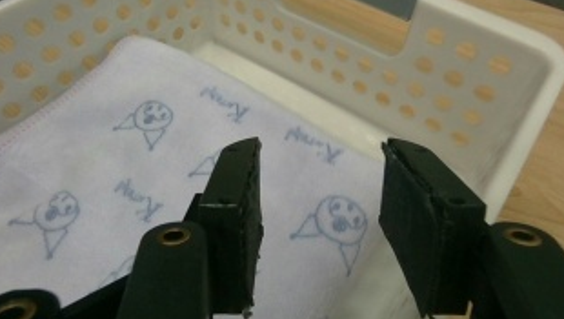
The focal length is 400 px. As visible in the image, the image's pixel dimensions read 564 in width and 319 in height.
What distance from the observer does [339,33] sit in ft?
0.680

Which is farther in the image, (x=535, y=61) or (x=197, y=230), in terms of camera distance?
(x=535, y=61)

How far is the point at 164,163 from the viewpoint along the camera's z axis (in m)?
0.177

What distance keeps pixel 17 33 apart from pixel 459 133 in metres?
0.215

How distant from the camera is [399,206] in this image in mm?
91

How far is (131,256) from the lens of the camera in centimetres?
15.5

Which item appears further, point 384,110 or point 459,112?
point 384,110

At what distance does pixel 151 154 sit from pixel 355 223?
3.75 inches

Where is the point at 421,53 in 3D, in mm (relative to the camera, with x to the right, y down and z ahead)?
(65, -50, 182)

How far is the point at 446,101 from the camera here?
0.617ft

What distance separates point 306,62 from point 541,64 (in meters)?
0.123

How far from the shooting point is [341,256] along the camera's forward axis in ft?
0.479

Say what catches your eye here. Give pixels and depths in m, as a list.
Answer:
- basket (488,55): 0.162 m
- towel (88,201): 0.171 m

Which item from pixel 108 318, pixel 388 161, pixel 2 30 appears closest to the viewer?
pixel 108 318

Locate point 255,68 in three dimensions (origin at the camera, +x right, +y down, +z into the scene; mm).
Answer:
(-17, -60, 260)

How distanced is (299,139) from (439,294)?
106 millimetres

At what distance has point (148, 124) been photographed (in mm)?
189

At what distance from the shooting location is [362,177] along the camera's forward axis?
6.32 inches
